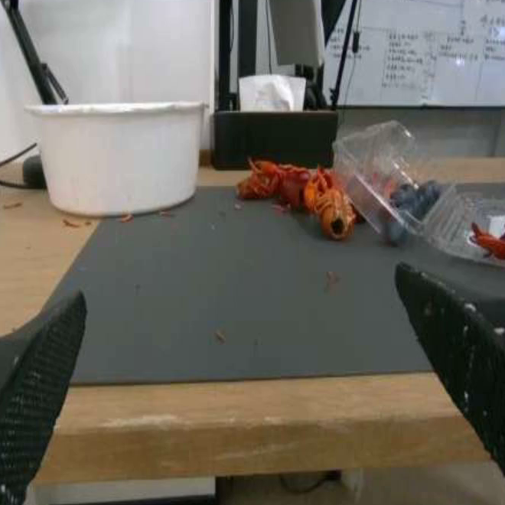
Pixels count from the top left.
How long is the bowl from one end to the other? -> Estimated 18.1 cm.
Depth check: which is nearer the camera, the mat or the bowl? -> That would be the mat.
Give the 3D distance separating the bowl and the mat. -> Around 17.8 cm, point to point.
